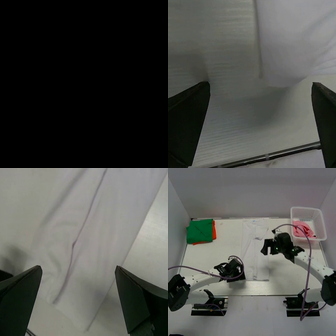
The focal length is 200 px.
The Euclidean distance from the gripper fingertips to the metal rail near x=260, y=157 is 110 mm.
